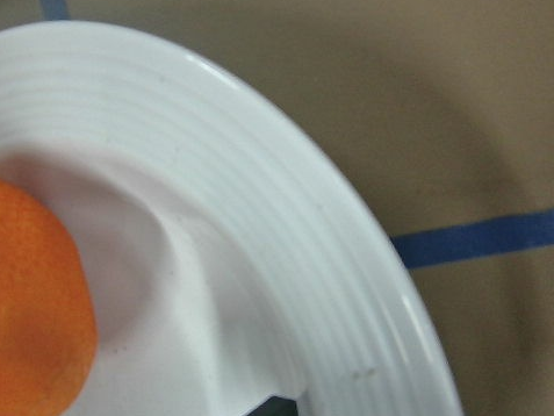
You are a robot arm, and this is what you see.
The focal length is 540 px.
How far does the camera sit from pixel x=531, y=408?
Roughly 15.6cm
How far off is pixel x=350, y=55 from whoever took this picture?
Roughly 15.6cm
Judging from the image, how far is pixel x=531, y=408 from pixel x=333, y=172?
Roughly 9.4cm
